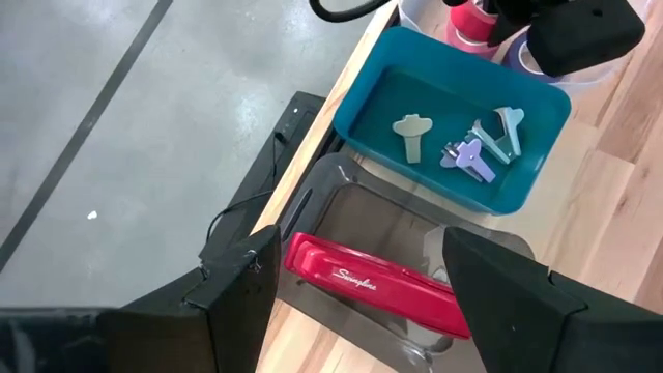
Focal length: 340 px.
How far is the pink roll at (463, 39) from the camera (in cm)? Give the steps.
True size: about 5.6 cm
Opposite edges: (446, 31), (494, 55)
Size in the image = sqrt((494 - 446)^2 + (55 - 31)^2) = 54 px
Distance from the camera = focal length * true size / size in the image = 340 * 5.6 / 54 = 35.3 cm
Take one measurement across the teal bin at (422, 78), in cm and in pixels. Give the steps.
True size: about 18.8 cm
Opposite edges: (361, 71), (543, 164)
Size in the image = sqrt((543 - 361)^2 + (164 - 71)^2) = 204 px
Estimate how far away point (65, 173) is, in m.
1.498
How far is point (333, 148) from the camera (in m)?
0.367
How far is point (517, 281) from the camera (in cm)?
7.0
